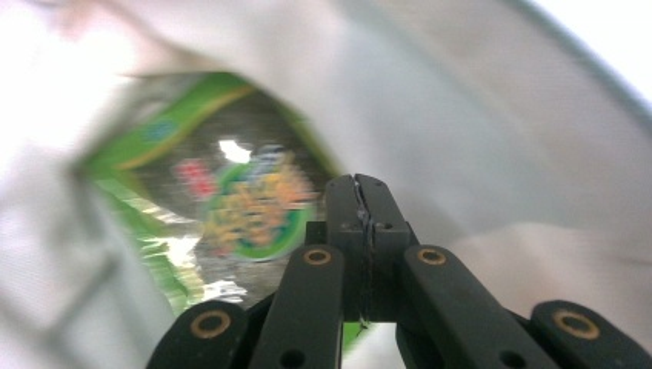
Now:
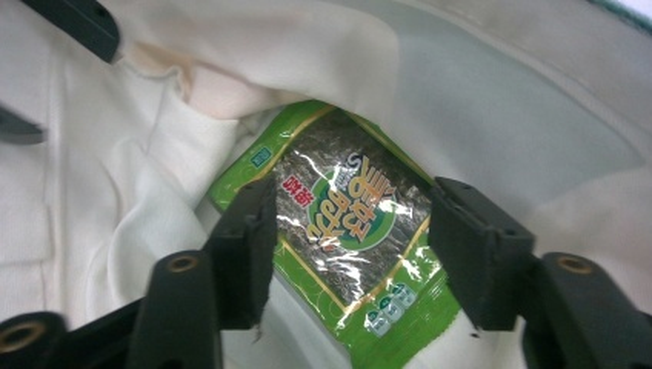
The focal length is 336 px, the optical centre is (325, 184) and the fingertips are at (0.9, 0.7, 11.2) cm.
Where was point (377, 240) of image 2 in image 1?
[277, 251]
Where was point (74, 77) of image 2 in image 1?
out of view
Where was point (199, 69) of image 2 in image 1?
[94, 4]
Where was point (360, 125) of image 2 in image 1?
[284, 116]
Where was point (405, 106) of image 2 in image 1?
[337, 103]
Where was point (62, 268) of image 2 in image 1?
out of view
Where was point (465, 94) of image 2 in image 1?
[403, 103]
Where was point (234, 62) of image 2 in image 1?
[138, 3]
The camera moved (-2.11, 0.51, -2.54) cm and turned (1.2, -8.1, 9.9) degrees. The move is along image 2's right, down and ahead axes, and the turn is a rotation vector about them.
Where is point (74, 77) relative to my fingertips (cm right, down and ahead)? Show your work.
Match in image 1: out of view, so can't triangulate
Depth ≈ 16.0 cm
Right of the camera = (x - centre x) * depth / focal length = (74 - 325) * 16.0 / 336 = -12.0 cm
Down from the camera = (y - centre y) * depth / focal length = (77 - 184) * 16.0 / 336 = -5.1 cm
From the fingertips = (right, down, depth) - fingertips = (-12.0, -5.1, 16.0) - (0.9, 0.7, 11.2) = (-12.9, -5.8, 4.8) cm
Is that point where the fingertips would close? no
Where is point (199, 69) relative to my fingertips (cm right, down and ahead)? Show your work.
Match in image 1: (94, 4)
Lens distortion: small
Without the rotation = (94, 4) rotated by (-1.2, 8.1, -9.9) degrees = (136, 62)
Parallax in x = 136 - 199 = -63 px
Pixels from centre = 136 - 325 = -189 px
Depth = (focal length * move right - pixels from centre * move ahead) / parallax = (336 * (-2.11) - (-189) * (-2.54)) / (-63) = (-708.96 - 480.06) / (-63) = -1189.02 / (-63) = 18.9 cm
Right of the camera = (x - centre x) * depth / focal length = (199 - 325) * 18.9 / 336 = -7.1 cm
Down from the camera = (y - centre y) * depth / focal length = (69 - 184) * 18.9 / 336 = -6.5 cm
From the fingertips = (right, down, depth) - fingertips = (-7.1, -6.5, 18.9) - (0.9, 0.7, 11.2) = (-8.0, -7.2, 7.7) cm
Is that point where the fingertips would close? no
